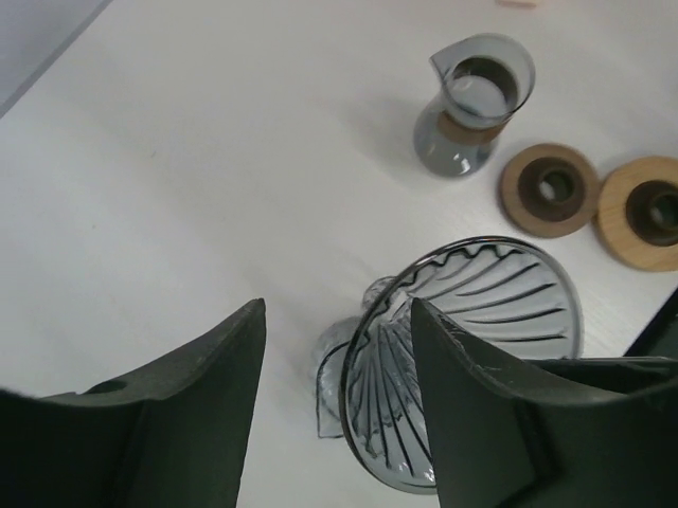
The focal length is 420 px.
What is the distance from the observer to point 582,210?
41.7 cm

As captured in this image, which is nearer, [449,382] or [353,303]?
[449,382]

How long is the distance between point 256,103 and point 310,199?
0.130m

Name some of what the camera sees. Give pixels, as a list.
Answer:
- small glass carafe [471,101]

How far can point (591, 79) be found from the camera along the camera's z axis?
447mm

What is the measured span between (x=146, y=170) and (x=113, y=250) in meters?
0.096

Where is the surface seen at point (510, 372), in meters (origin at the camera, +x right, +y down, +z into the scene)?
(0.033, 0.024, 0.080)

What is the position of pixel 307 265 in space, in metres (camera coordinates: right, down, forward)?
(-0.036, 0.015, 0.441)

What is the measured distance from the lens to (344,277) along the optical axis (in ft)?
1.432

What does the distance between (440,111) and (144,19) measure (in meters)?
0.384

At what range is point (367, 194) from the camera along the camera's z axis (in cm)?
44.7

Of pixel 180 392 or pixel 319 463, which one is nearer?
pixel 180 392

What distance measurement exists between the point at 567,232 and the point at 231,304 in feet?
1.167

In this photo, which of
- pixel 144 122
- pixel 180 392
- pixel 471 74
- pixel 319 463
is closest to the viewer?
pixel 180 392

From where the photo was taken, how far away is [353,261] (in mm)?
438

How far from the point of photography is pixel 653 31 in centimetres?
45.0

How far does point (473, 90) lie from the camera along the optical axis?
1.122 ft

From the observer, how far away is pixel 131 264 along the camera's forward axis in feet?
1.490
